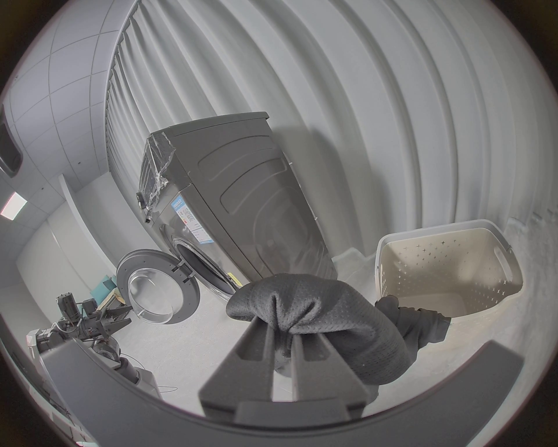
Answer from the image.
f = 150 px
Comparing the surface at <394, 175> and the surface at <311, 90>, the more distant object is the surface at <394, 175>.
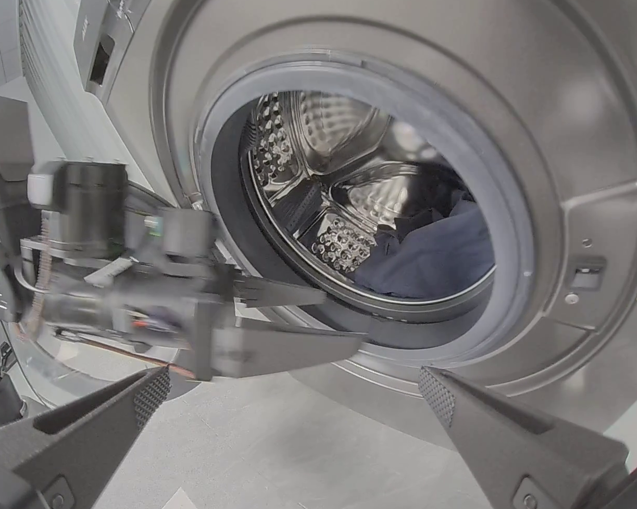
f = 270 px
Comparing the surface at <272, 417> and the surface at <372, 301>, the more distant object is the surface at <272, 417>.
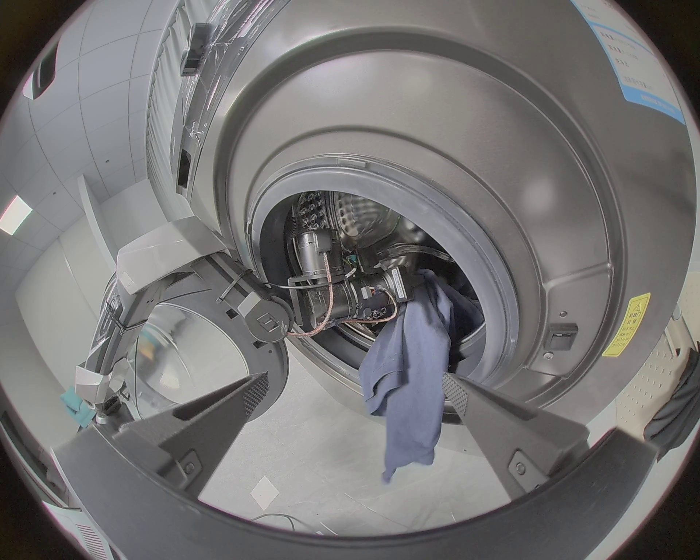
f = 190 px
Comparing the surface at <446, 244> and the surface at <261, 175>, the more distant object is the surface at <261, 175>.
